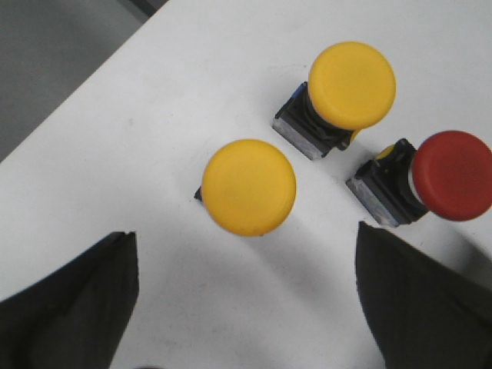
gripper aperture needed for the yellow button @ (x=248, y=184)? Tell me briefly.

Close to 3.7cm.

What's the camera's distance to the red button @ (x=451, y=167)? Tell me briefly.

It's roughly 15.9cm from the lens.

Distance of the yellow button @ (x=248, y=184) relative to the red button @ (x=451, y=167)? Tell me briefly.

Around 8.6cm.

